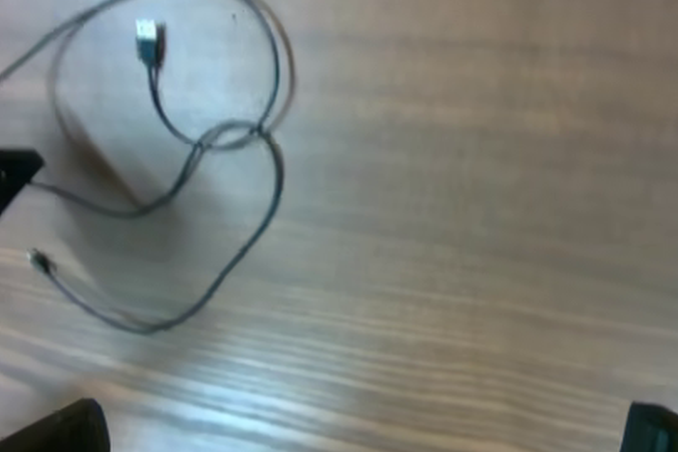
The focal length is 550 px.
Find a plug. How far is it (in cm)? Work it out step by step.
Position in the image: (149, 29)
Edge pixels: (150, 20), (150, 69)
Size in the image = 69 − 20 = 49 px
Physical size ≈ 3.7 cm
Distance from the camera = focal length × physical size ÷ size in the image = 550 × 3.7 ÷ 49 = 41.5 cm
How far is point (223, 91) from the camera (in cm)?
41.1
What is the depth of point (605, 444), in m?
0.368
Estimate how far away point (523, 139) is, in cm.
35.9
